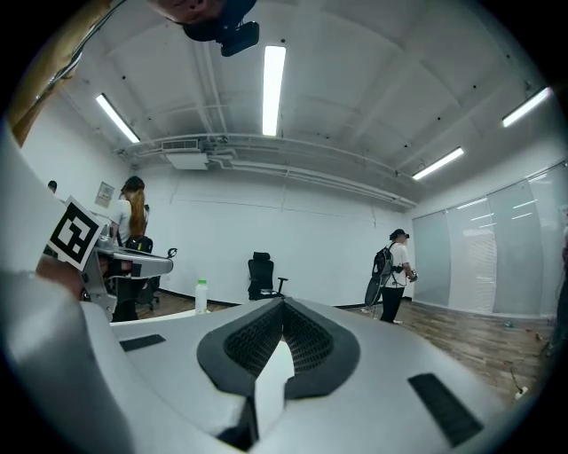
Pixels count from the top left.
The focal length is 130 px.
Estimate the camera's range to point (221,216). The depth is 103.0in.
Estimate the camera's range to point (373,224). The depth is 126.4in.
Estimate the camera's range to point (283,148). The depth is 99.6in.
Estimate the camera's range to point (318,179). The depth is 105.2in.
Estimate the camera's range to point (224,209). The depth is 104.4in.
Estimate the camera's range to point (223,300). The depth is 92.5in.
